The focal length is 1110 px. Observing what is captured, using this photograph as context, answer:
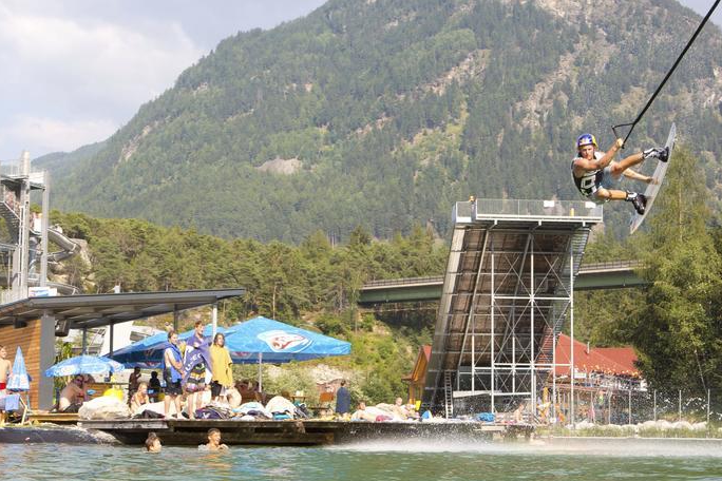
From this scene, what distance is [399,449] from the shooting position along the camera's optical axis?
78.6 feet

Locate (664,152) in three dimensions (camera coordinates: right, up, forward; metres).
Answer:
(3.86, 1.12, 14.04)

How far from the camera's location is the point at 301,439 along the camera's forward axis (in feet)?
77.5

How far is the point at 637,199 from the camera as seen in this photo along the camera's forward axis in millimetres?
15252

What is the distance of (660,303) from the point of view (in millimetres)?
60370

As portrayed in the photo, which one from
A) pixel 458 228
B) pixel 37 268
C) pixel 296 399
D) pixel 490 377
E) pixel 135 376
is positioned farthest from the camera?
pixel 37 268

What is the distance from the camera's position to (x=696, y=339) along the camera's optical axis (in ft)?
184

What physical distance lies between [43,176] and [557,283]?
30.8 meters

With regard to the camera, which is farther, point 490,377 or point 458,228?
point 490,377

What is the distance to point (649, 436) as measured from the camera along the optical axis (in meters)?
33.5

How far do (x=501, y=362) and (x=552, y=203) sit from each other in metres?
12.7

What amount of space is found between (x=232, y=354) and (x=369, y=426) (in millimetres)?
9255

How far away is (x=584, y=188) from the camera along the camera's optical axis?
13.8m

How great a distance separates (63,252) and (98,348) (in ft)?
34.7

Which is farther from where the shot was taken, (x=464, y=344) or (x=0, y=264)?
(x=0, y=264)

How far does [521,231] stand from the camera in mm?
44032

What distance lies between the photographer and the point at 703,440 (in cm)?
2875

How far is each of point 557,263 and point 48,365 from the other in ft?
79.1

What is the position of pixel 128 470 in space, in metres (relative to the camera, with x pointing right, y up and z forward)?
(-3.49, -3.46, 16.54)

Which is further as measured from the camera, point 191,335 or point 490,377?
point 490,377

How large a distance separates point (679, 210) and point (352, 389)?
23686mm

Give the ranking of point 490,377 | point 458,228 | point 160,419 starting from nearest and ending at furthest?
point 160,419
point 458,228
point 490,377

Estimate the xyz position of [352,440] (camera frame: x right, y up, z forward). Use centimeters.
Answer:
(-20, -439, 2413)
